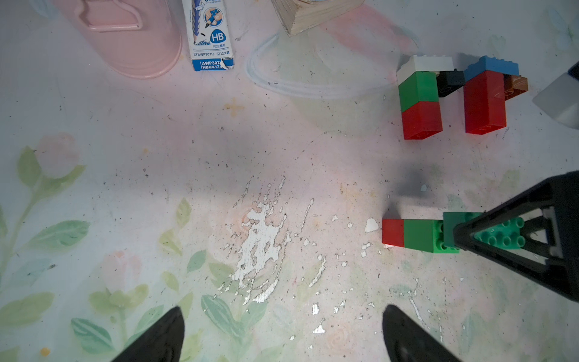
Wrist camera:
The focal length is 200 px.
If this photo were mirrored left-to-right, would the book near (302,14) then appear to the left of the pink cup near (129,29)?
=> Yes.
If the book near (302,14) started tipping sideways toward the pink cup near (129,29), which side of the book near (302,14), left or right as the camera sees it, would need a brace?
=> Left.
